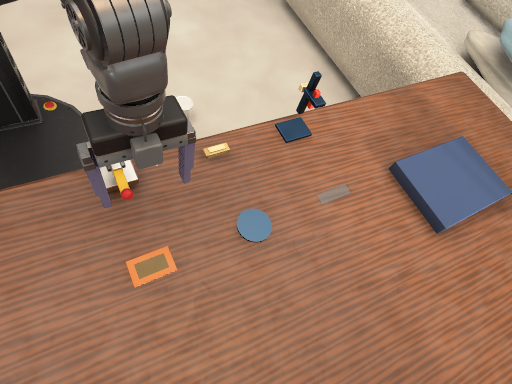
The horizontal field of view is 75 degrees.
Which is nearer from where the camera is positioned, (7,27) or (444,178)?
(444,178)

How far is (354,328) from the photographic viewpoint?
2.123ft

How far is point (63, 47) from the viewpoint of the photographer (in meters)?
1.867

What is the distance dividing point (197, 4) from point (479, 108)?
1.977 metres

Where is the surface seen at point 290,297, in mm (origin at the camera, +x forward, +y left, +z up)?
(649, -67, -206)

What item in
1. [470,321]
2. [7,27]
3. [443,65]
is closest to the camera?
[470,321]

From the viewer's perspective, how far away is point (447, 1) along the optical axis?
93.03 inches

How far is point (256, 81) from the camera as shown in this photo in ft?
6.822

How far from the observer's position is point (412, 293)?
0.712m

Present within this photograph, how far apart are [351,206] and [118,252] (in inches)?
20.38

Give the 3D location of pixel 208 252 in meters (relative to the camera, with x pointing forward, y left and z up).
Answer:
(0.657, 0.094, -0.120)

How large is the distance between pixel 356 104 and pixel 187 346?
30.58 inches

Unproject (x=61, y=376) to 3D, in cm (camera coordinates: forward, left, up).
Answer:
(51.0, 29.9, -28.3)

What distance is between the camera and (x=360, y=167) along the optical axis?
85.6 centimetres

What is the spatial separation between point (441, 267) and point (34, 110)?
1.451m

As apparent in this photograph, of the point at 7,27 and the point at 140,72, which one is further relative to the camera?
the point at 7,27

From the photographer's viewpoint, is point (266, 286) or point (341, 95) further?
point (341, 95)

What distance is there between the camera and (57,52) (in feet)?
6.035

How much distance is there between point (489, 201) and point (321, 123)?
1.548 feet

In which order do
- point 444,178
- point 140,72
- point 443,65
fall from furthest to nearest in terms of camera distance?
point 443,65 > point 444,178 > point 140,72

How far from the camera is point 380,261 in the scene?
73.3 cm

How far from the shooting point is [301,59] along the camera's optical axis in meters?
2.286

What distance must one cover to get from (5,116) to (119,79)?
48.95 inches
